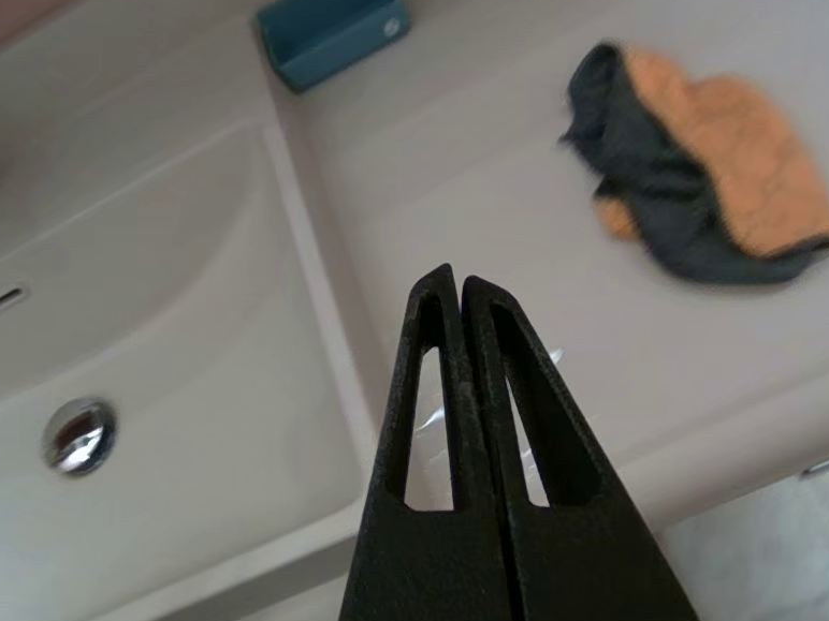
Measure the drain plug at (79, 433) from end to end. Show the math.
Real size ≈ 6.8 cm
Endpoints: (66, 474), (92, 398)
Size in the image = √((92 − 66)² + (474 − 398)²) = 80 px
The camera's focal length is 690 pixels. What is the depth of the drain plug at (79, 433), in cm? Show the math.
Depth = focal length × real size / size in the image = 690 × 6.8 / 80 = 58.6 cm
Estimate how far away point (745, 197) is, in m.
0.392
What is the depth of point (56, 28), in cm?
54.4
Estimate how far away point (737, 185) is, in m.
0.396
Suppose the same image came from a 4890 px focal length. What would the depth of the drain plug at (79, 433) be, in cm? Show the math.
Depth = focal length × real size / size in the image = 4890 × 6.8 / 80 = 415.6 cm
